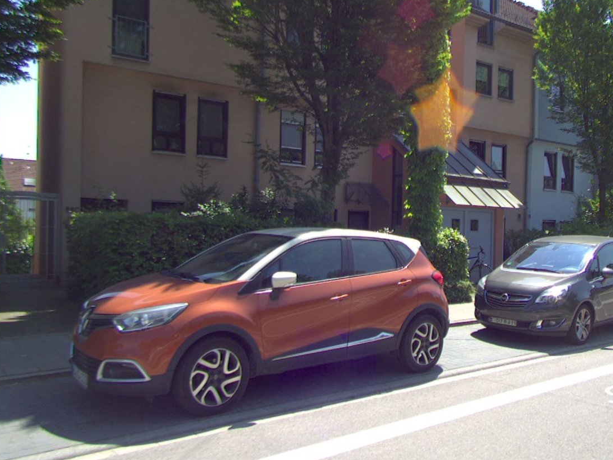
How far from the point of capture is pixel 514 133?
20.2 metres

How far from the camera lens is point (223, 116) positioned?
50.2 ft

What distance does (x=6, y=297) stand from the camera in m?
11.5

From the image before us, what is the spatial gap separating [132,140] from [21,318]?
6144mm

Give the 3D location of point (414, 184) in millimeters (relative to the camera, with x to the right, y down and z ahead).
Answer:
(2349, -944, 11884)

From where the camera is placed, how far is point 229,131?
15319 millimetres

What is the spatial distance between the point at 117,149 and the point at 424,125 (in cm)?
748

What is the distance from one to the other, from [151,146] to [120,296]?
9.99 metres

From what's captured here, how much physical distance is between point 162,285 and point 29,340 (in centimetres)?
322

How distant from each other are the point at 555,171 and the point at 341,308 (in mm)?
19267

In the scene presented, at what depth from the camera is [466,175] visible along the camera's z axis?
606 inches

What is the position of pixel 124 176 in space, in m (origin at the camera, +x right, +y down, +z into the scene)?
(-4.40, -1.24, 14.09)

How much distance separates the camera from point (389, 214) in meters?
16.7

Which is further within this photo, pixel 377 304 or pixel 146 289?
pixel 377 304

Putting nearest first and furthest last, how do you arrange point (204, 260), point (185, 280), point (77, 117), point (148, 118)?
point (185, 280) → point (204, 260) → point (77, 117) → point (148, 118)

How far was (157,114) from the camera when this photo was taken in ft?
48.5

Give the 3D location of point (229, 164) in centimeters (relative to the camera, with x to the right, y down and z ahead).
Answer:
(-205, -170, 1530)

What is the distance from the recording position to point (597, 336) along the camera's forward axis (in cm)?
855

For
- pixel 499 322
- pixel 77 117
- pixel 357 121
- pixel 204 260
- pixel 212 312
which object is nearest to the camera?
pixel 212 312

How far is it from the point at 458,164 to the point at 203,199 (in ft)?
25.7

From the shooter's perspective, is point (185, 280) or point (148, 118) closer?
point (185, 280)

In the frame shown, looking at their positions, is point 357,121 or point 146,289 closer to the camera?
point 146,289

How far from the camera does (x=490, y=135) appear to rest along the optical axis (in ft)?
65.2
